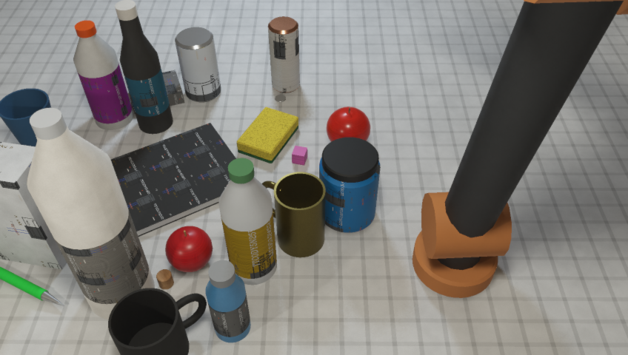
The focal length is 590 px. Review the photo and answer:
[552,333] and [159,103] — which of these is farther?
[159,103]

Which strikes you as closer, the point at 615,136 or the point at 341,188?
the point at 341,188

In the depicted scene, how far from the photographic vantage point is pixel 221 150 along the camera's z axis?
3.187 feet

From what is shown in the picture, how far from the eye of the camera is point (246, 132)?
3.226 feet

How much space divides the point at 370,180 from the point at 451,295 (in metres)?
0.188

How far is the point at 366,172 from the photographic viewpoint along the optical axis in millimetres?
785

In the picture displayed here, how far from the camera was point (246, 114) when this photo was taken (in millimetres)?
1055

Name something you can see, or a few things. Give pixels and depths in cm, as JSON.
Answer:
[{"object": "can", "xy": [198, 63], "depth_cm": 101.3}, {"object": "book", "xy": [173, 177], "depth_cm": 93.0}, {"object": "bottle", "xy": [142, 72], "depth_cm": 92.7}, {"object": "cube", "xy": [299, 155], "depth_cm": 95.2}]

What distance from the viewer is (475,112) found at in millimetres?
1058

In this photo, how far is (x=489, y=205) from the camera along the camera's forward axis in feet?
2.151

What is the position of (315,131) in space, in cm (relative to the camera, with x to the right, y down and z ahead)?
(0.3, -8.0, 102.4)

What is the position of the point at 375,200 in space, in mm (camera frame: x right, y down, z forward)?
(88, 32, 843)

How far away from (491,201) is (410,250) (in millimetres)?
222

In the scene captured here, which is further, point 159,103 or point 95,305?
point 159,103

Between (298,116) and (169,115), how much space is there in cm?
22.3

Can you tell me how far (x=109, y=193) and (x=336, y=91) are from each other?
564 mm

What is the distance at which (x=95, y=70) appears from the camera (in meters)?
0.936

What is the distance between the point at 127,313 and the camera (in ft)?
2.350
